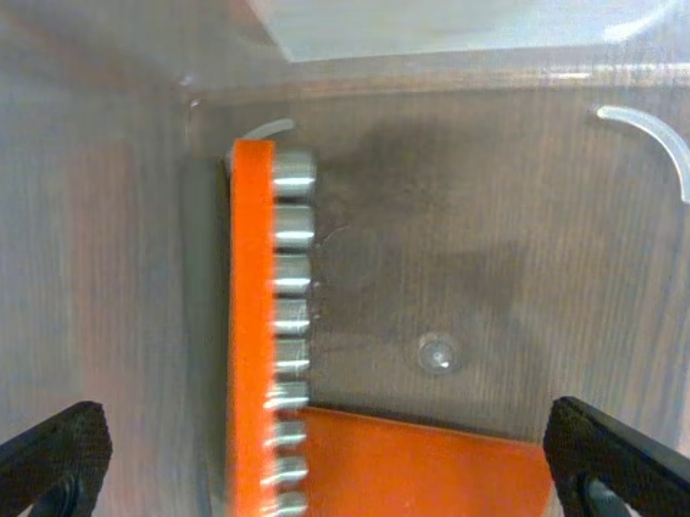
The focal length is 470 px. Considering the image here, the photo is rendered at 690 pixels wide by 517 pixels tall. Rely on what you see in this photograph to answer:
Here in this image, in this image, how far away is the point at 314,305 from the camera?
0.16 m

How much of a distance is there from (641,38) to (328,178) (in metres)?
0.10

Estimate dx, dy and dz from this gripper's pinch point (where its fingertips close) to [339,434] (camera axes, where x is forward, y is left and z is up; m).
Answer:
(0.065, -0.002, -0.026)

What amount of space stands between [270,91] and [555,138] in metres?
0.09

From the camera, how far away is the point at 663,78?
13.7cm

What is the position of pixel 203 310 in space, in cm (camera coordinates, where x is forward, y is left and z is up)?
(16.6, 5.1, -1.9)

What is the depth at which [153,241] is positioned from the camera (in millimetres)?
165

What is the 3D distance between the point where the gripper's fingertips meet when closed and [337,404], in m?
0.07

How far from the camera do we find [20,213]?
17.0 cm

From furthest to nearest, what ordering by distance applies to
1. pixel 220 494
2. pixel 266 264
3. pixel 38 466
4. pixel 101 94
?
pixel 220 494 > pixel 101 94 > pixel 266 264 > pixel 38 466

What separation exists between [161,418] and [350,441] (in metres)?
0.07

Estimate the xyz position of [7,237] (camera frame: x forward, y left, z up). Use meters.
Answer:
(0.172, 0.128, 0.008)

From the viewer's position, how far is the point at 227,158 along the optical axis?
6.03 inches

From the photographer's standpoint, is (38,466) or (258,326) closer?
(38,466)

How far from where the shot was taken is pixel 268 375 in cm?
14.2

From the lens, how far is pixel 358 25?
0.14m

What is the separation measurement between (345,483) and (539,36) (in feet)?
0.51

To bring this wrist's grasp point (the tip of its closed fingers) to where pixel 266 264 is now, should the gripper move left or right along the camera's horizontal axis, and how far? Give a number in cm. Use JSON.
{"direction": "left", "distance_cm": 1.9}

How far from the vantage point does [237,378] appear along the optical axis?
5.57 inches

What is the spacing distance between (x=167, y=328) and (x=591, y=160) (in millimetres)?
153

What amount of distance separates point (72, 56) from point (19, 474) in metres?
0.14

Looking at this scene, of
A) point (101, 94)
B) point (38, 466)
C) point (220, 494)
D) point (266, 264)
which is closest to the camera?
point (38, 466)

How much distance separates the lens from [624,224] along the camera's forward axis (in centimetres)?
14.5

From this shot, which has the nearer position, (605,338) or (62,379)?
(605,338)

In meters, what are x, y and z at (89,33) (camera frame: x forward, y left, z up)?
(0.155, 0.087, 0.077)

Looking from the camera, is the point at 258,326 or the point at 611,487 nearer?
the point at 611,487

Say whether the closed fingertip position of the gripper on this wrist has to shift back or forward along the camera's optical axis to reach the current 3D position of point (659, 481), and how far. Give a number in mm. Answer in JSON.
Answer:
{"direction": "back", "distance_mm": 29}
